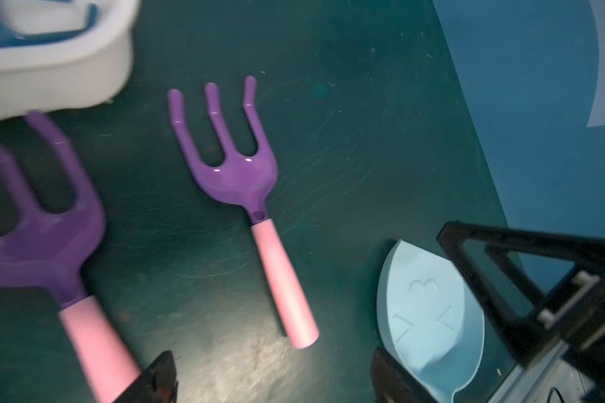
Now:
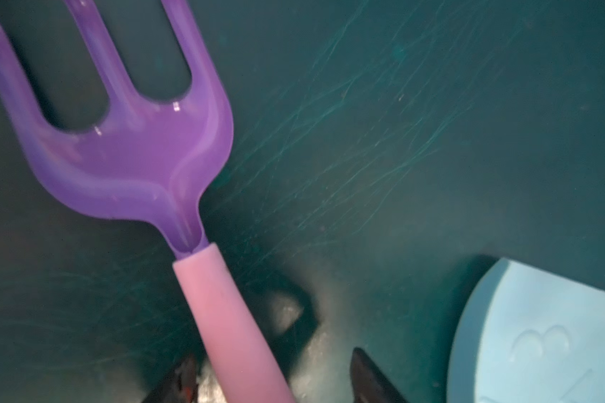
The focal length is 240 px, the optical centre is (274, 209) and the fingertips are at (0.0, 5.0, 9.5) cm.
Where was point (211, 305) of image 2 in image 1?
[270, 246]
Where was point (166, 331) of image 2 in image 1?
[241, 263]
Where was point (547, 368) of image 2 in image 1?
[428, 301]
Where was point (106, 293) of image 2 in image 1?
[215, 242]
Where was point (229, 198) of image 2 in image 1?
[271, 201]
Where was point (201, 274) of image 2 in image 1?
[265, 231]
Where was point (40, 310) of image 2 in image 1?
[189, 245]
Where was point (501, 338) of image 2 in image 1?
[402, 283]
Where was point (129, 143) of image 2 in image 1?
[231, 170]
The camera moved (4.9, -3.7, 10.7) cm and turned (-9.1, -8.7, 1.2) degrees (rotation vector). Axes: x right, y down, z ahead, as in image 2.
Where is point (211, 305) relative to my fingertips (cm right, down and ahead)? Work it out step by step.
In image 1: (270, 246)
Lens distortion: small
Corrected for the turn = (270, 246) rotated by (9.1, 8.7, -1.2) degrees = (307, 207)
Disparity in y = 207 - 305 = -98 px
Pixels from centre = 207 - 209 = -2 px
Depth = (focal length × move down - pixels from centre × move ahead) / disparity = (240 × (-3.7) - (-2) × 10.7) / (-98) = (-888 - (-21.4)) / (-98) = -866.6 / (-98) = 8.8 cm
Right of the camera ≈ -2.3 cm
Down from the camera ≈ 3.3 cm
From the fingertips = (right, down, depth) - fingertips = (-2.3, 3.3, 8.8) - (0.0, 5.0, 9.5) = (-2.3, -1.7, -0.7) cm
Would the fingertips close on that exact spot? no
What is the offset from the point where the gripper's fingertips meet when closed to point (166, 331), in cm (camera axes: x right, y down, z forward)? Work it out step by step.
In image 1: (241, 263)
Lens distortion: small
Corrected for the turn = (241, 263) rotated by (9.1, 8.7, -1.2) degrees = (279, 224)
Disparity in x = 279 - 166 = 113 px
Pixels from centre = 279 - 274 = 5 px
Depth = (focal length × move right - pixels from centre × move ahead) / disparity = (240 × 4.9 - 5 × 10.7) / 113 = (1176 - 53.5) / 113 = 1122.5 / 113 = 9.9 cm
Right of the camera ≈ -4.5 cm
Down from the camera ≈ 4.7 cm
From the fingertips = (right, down, depth) - fingertips = (-4.5, 4.7, 9.9) - (0.0, 5.0, 9.5) = (-4.5, -0.3, 0.4) cm
Would the fingertips close on that exact spot? maybe
